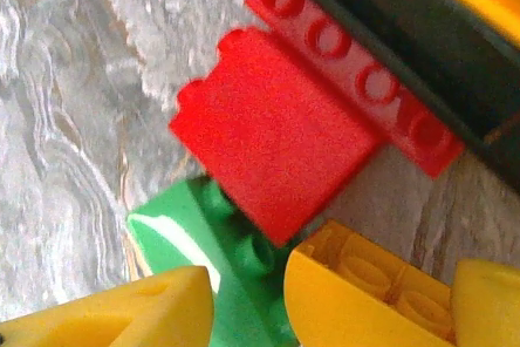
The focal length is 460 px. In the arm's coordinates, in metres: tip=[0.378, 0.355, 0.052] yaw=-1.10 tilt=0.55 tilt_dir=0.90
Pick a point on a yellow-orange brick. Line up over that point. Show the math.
Yellow-orange brick: at (380, 324)
Spot straight below the gripper: (333, 285)
Offset right in the image ≈ 0.010 m
Offset up in the image ≈ -0.006 m
Image right, in the arm's axes = (cos(yaw), sin(yaw)) = (cos(-1.10), sin(-1.10)) = (0.454, -0.891)
Image up, in the arm's axes = (-sin(yaw), cos(yaw)) = (0.891, 0.454)
Move = offset right × image right + offset up × image up = 0.010 × (0.454, -0.891) + (-0.006) × (0.891, 0.454) = (-0.001, -0.012) m
New position = tip + move = (0.378, 0.355) + (-0.001, -0.012) = (0.377, 0.343) m
Length of the move = √((-0.001)² + (-0.012)²) = 0.012 m
Lined up before moving (within 0.02 m)? 0.012 < 0.02, so yes
